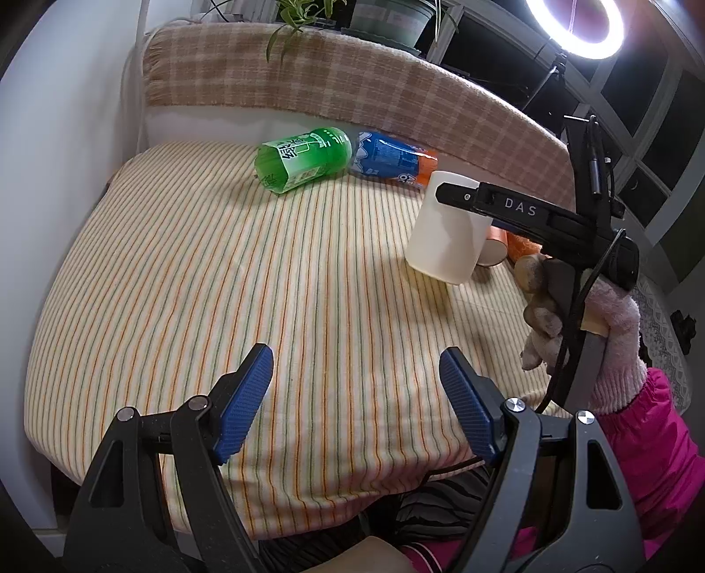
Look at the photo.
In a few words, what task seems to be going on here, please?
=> Handling containers on a table with grippers
Distance of the plaid blanket at 308,83 from the lens?
=> 301 mm
Work out whether the striped tablecloth at 211,282 or the green can at 304,159 is the more distant one.
=> The green can
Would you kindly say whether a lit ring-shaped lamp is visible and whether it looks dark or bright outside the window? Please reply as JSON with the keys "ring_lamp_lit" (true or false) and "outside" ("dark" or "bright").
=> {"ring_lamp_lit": true, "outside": "dark"}
Which is closer to the camera if you compare point 483,251 and point 393,299?
=> Point 393,299
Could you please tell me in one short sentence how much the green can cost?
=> Sorry, the photo doesn't show what the green can cost.
